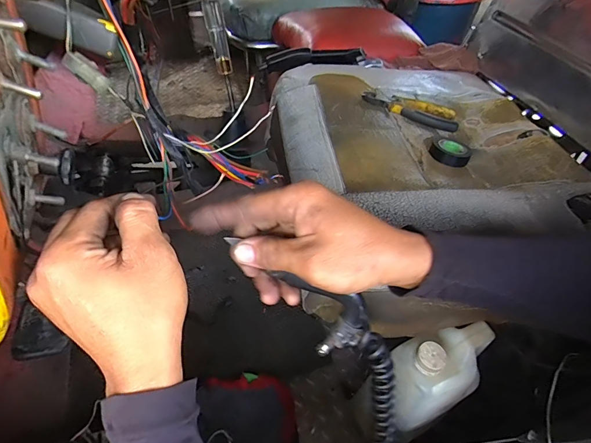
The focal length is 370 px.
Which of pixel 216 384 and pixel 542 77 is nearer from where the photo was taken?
pixel 216 384

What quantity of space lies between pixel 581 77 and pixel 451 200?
39.3cm

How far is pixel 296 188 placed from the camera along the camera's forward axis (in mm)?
252

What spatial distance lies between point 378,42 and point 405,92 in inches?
10.73

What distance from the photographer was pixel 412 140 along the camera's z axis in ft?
1.683

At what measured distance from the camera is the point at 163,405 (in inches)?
8.67

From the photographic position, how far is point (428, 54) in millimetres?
793

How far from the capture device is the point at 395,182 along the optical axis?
1.449 feet

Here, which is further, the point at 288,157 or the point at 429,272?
the point at 288,157

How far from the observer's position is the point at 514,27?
67.3 centimetres

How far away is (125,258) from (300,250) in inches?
4.25

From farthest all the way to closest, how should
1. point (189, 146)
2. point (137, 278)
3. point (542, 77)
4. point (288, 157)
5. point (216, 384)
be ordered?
1. point (542, 77)
2. point (216, 384)
3. point (288, 157)
4. point (189, 146)
5. point (137, 278)

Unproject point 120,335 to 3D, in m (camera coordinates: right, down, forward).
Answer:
(-0.101, 0.066, 0.217)

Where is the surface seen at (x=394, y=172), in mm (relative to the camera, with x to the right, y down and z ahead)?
(126, -61, 455)

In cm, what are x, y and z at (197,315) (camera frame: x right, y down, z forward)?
(-17.8, 17.2, 68.0)

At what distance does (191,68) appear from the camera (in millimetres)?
1501

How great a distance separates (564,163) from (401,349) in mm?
363

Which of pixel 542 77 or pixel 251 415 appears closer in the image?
pixel 251 415

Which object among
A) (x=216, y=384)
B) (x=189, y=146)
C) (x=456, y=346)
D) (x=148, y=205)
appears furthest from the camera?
(x=216, y=384)

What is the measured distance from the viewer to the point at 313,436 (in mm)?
560

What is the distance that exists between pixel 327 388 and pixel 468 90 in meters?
0.603

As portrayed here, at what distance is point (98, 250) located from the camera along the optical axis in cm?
22.8

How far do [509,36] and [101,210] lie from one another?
0.786m
